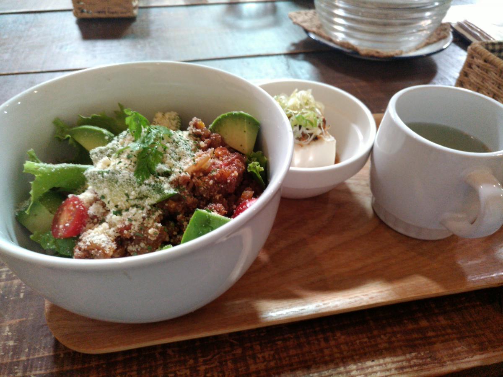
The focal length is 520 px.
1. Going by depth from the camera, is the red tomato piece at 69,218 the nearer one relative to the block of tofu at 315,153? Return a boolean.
True
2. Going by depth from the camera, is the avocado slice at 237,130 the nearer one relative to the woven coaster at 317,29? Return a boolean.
True
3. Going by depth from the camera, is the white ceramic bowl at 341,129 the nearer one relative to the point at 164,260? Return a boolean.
False
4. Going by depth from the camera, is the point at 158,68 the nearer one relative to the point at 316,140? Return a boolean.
True
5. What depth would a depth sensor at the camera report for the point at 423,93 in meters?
Approx. 0.398 meters
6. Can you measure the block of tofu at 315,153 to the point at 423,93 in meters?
Approx. 0.095 meters
